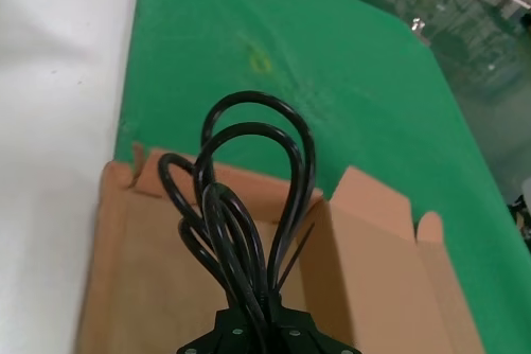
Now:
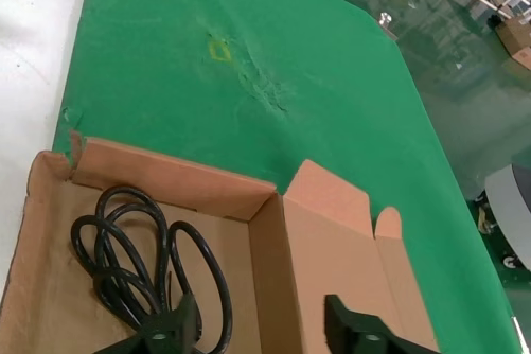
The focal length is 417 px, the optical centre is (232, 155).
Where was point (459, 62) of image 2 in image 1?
[491, 63]
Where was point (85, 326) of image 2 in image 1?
[152, 323]
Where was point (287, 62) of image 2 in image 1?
[324, 71]
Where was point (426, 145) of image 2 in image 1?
[464, 150]
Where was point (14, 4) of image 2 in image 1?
[73, 25]
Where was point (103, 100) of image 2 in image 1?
[156, 112]
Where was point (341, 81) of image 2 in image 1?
[377, 88]
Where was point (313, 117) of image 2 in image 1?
[351, 124]
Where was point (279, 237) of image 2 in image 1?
[327, 241]
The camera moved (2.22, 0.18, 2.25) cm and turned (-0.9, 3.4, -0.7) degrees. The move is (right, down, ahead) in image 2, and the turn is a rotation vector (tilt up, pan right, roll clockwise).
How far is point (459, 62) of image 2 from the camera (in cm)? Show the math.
Same point in image 1: (491, 63)
Lens distortion: small
Without the rotation = (491, 63) rotated by (0.9, -3.4, 0.7) degrees = (460, 62)
Shift in x = 460 − 459 = 1 px, too small to triangulate
Depth ≈ 340.0 cm
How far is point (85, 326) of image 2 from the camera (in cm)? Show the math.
Same point in image 1: (152, 323)
Lens distortion: small
Without the rotation = (152, 323) rotated by (0.9, -3.4, 0.7) degrees = (125, 316)
Shift in x = 125 − 85 = 40 px
Pixels from centre = 125 − 232 = -107 px
Depth = (focal length × move right − pixels from centre × move ahead) / shift = (417 × 2.22 − (-107) × 2.25) / 40 = (925.74 − (-240.75)) / 40 = 1166.49 / 40 = 29.2 cm
